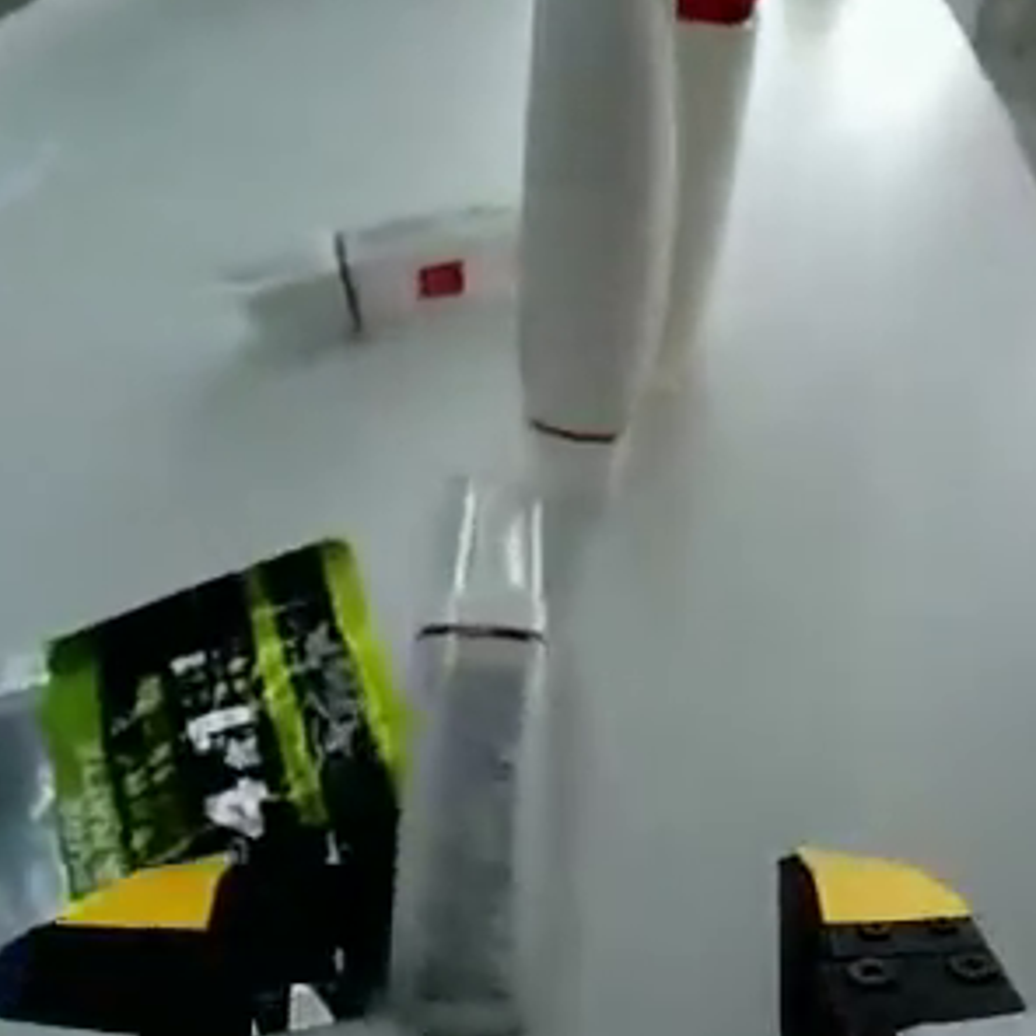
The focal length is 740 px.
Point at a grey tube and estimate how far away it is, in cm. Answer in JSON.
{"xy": [477, 792], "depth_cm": 13.6}
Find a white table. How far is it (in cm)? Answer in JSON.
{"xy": [1, 386], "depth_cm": 24.5}
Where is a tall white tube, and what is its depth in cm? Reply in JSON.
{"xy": [589, 110], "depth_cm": 9.7}
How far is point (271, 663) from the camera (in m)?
0.18
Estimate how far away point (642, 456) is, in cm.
21.0
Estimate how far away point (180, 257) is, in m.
0.27
